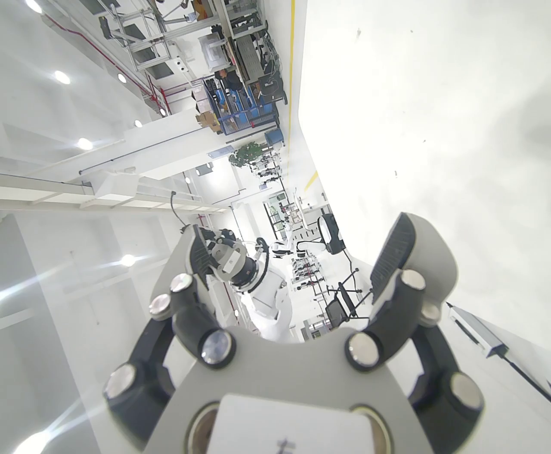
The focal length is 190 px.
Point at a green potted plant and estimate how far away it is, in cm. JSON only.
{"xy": [249, 151], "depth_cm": 610.7}
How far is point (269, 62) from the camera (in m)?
3.46
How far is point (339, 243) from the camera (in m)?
3.09
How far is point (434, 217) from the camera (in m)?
0.25
